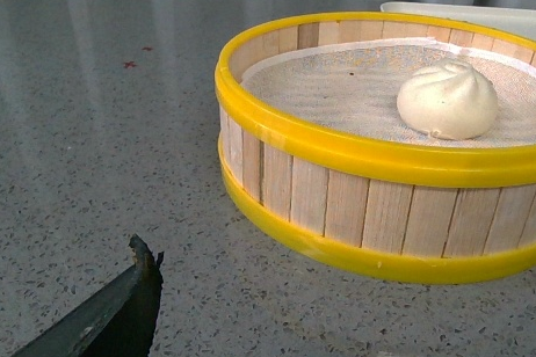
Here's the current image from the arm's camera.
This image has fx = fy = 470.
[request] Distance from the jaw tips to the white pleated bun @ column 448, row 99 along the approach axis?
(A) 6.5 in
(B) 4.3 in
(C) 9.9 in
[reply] (A)
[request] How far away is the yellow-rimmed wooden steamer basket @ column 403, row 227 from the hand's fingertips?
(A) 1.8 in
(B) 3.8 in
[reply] (B)
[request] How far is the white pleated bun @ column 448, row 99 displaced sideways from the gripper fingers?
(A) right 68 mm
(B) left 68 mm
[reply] (A)
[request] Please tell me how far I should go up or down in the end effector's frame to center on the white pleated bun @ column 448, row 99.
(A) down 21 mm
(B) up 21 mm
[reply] (A)
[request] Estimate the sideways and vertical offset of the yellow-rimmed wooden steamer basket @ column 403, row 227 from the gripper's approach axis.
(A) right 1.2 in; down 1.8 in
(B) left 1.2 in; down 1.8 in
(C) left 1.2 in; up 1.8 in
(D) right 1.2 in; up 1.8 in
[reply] (A)
